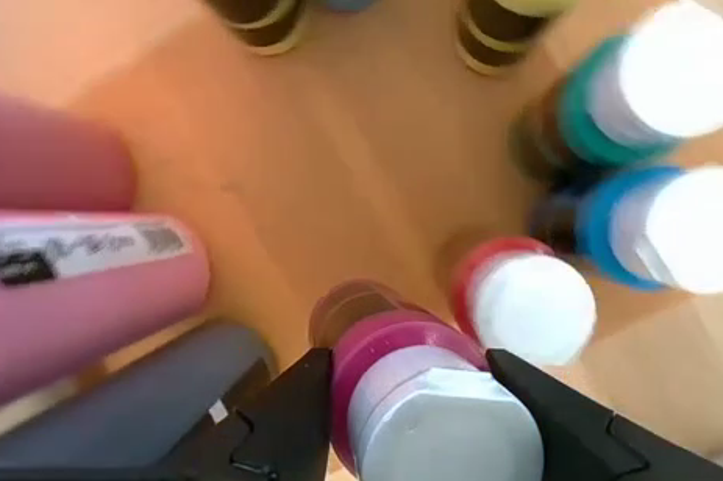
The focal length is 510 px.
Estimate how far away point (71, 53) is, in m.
0.214
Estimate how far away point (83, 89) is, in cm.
21.5
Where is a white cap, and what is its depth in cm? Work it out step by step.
Position in the image: (436, 427)
Edge pixels: (359, 470), (536, 425)
Apparent size = √((536 − 359)² + (470 − 425)²) = 183 px
Real size ≈ 2.7 cm
Distance = focal length × real size / apparent size = 510 × 2.7 / 183 = 7.5 cm
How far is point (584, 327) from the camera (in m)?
0.114
